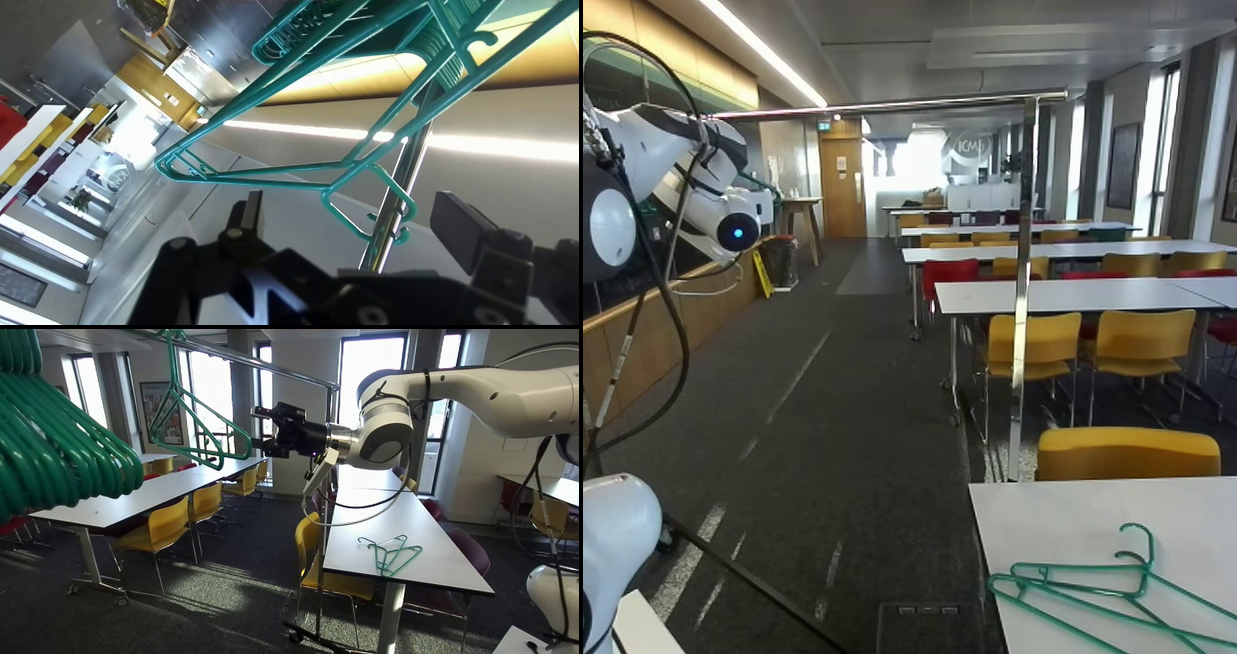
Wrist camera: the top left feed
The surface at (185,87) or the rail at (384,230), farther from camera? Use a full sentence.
Between the surface at (185,87) and the rail at (384,230), the object deeper in the scene is the surface at (185,87).

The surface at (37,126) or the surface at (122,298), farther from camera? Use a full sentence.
Between the surface at (37,126) and the surface at (122,298), the object deeper in the scene is the surface at (122,298).

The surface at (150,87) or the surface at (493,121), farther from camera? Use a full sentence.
Between the surface at (150,87) and the surface at (493,121), the object deeper in the scene is the surface at (150,87).

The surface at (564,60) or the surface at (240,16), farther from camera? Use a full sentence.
Between the surface at (564,60) and the surface at (240,16), the object deeper in the scene is the surface at (240,16).

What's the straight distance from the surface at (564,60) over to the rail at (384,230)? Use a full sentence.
The segment joining the surface at (564,60) and the rail at (384,230) has a length of 1.96 m.

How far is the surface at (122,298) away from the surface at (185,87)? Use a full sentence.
Taking depth into account, the surface at (122,298) and the surface at (185,87) are 4.99 m apart.

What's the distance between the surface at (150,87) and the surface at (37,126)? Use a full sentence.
Measured point to point, the surface at (150,87) and the surface at (37,126) are 5.01 m apart.

